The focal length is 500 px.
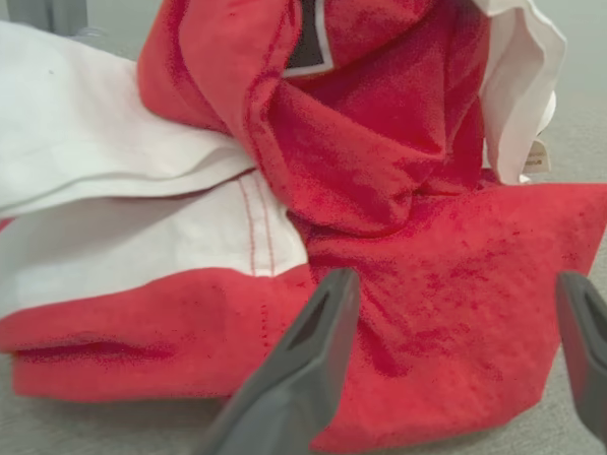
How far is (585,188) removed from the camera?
16.5 cm

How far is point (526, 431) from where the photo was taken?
17.7cm

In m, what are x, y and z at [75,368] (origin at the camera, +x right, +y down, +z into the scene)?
(-0.062, 0.040, 0.159)

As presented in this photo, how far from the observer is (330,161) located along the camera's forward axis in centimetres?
16.7

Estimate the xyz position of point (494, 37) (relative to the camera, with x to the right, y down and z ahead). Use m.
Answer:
(0.063, -0.065, 0.160)

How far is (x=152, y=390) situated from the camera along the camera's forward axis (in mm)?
150

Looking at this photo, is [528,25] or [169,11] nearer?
[528,25]

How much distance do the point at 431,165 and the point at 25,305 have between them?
5.11 inches

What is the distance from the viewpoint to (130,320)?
0.506 ft

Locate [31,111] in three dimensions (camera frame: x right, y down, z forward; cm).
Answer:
(-7.4, -3.2, 16.2)

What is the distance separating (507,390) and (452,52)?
0.118 metres

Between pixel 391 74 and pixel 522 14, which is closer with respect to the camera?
pixel 522 14

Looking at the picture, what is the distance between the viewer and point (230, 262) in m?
0.162

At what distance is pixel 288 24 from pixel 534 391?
5.75 inches

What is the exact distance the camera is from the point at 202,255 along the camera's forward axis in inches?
6.41

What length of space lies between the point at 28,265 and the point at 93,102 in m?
0.054

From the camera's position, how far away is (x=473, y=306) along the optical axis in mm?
163

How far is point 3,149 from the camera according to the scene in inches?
6.08

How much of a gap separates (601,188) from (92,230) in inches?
6.75

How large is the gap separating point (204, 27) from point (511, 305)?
0.134m

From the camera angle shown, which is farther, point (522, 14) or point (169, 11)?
point (169, 11)
